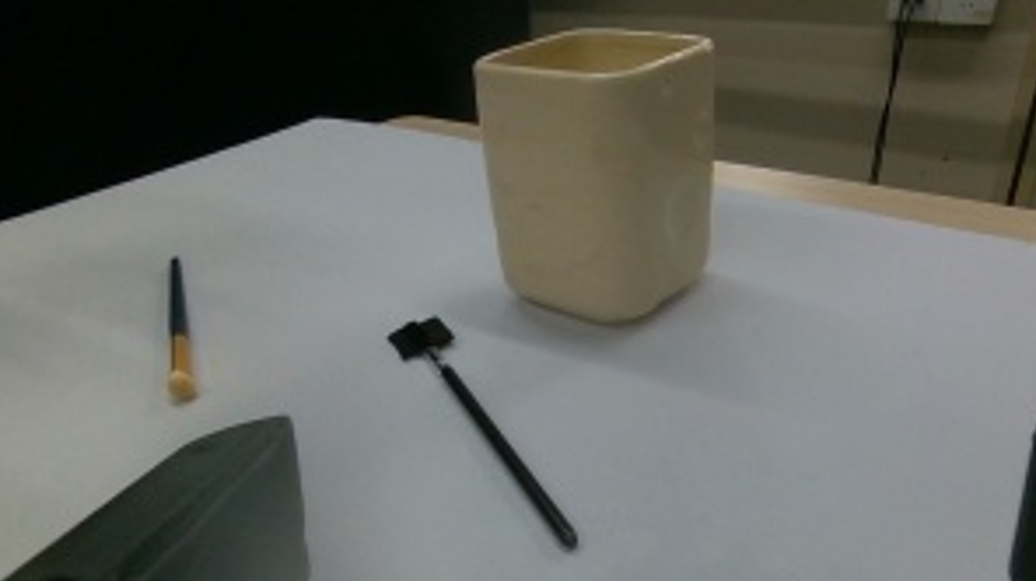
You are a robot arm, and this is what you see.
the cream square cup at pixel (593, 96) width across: 9.8 centimeters
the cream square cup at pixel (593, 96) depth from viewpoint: 28.2 centimeters
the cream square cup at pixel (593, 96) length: 13.8 centimeters
